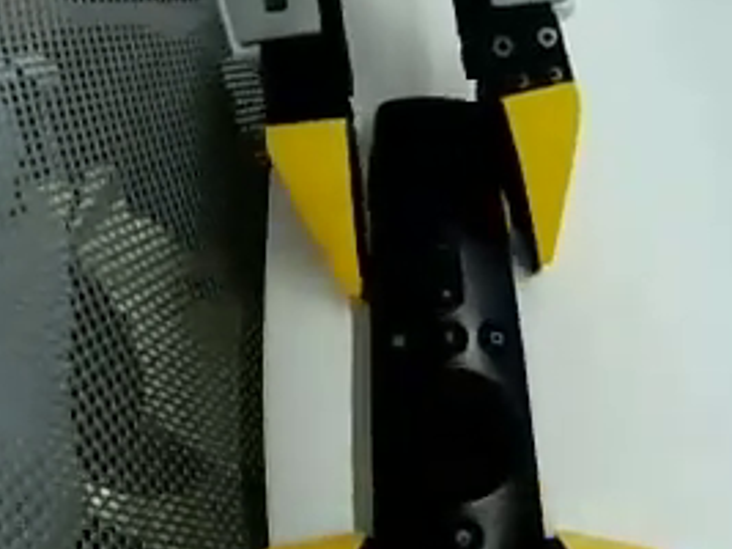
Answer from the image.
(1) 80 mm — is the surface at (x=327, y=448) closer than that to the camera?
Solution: No
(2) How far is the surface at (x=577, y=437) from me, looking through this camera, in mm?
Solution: 147 mm from the camera.
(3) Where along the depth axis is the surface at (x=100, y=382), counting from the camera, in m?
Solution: 0.141 m.
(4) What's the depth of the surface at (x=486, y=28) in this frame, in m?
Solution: I'd say 0.141 m.
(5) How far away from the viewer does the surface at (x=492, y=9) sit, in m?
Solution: Looks like 0.139 m.
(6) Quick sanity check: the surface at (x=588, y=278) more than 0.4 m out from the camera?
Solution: No
